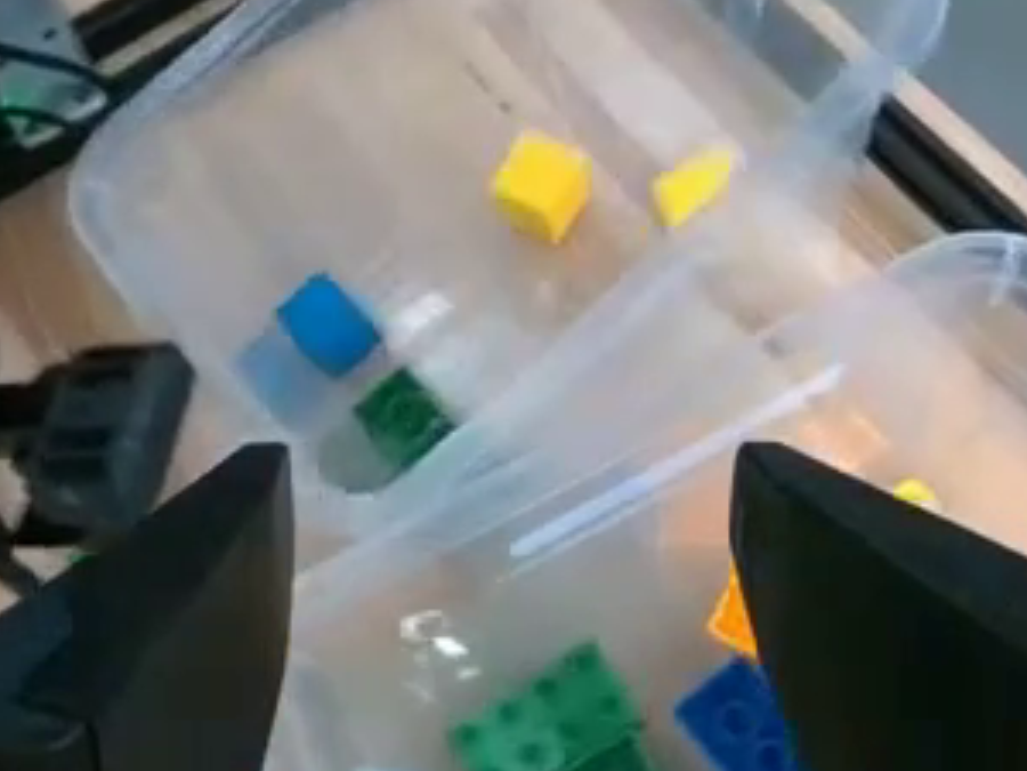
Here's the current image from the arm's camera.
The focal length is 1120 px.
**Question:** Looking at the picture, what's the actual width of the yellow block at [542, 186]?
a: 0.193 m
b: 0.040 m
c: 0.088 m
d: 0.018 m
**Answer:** b

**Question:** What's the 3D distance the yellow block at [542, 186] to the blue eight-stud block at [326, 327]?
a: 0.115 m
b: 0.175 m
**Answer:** a

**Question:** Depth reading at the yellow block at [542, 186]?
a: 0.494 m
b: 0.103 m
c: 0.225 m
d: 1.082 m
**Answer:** a

